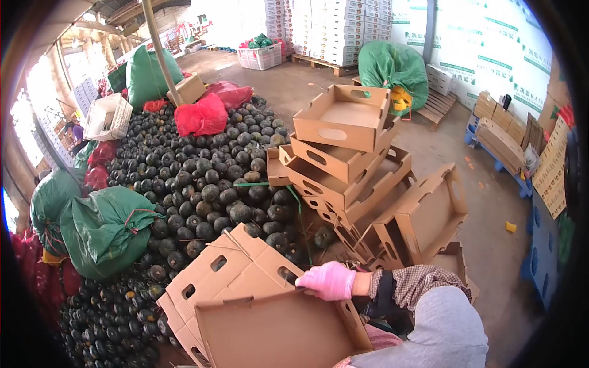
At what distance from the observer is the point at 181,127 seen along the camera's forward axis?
125.8 centimetres

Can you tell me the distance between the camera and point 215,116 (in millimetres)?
1345

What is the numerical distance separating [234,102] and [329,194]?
57.89 inches

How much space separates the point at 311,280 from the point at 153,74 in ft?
8.82

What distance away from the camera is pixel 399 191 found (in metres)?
0.63

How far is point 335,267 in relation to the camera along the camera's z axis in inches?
13.90

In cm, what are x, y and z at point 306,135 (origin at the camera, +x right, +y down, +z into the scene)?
(3.7, -10.3, 49.1)

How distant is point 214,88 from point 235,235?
1.84 m

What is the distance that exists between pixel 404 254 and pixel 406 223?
15.7 cm

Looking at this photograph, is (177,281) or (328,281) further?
(177,281)

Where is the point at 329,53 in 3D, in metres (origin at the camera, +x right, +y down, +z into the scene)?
(0.489, -1.637, 2.122)

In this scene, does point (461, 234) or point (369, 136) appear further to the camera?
point (461, 234)

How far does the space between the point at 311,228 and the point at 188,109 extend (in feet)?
4.15

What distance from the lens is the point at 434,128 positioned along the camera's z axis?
1.28 metres

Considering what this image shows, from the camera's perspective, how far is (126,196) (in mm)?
778

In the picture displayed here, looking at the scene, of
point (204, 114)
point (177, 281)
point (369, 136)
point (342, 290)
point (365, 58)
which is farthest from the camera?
point (365, 58)

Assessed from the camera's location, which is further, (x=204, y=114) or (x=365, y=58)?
(x=365, y=58)

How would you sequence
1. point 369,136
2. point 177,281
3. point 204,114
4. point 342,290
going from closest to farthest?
point 342,290, point 369,136, point 177,281, point 204,114

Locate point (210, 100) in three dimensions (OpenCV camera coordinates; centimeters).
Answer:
(-68.5, -61.0, 136.7)

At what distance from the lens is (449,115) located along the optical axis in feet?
4.40

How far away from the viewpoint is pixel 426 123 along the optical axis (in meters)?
1.32

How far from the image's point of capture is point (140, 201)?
0.83 m

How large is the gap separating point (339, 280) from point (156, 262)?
0.95 metres
